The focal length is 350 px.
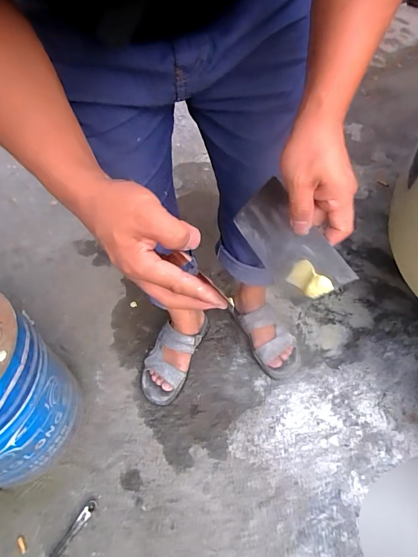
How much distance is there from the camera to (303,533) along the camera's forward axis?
0.665 meters

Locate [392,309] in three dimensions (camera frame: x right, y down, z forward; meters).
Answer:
(0.486, 0.081, 0.953)

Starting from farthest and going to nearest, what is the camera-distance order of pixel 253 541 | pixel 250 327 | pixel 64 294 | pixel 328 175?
1. pixel 64 294
2. pixel 250 327
3. pixel 253 541
4. pixel 328 175

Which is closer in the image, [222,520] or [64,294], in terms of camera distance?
[222,520]

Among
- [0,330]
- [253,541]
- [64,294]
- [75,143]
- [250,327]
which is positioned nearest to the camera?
[75,143]

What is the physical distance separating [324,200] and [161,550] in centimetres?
68.9

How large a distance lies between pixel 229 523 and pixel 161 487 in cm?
14.7

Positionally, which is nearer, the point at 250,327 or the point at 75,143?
the point at 75,143

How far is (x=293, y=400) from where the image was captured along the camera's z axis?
80.6cm

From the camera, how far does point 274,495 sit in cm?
69.9

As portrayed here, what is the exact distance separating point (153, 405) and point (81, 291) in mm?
418

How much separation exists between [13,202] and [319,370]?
1.142m

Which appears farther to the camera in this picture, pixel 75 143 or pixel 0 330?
pixel 0 330

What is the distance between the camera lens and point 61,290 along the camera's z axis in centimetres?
104.6

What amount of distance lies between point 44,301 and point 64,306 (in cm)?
8.0

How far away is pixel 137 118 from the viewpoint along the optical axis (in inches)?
17.97

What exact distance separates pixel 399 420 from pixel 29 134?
849 mm

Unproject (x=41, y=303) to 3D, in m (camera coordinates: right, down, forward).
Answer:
(-0.501, 0.074, 1.029)

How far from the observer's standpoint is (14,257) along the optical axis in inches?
44.41

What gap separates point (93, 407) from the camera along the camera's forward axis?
0.810 meters

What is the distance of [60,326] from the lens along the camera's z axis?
961 millimetres

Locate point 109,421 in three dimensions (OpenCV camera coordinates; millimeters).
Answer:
(-225, 320, 792)

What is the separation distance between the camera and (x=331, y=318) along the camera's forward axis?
3.030 ft
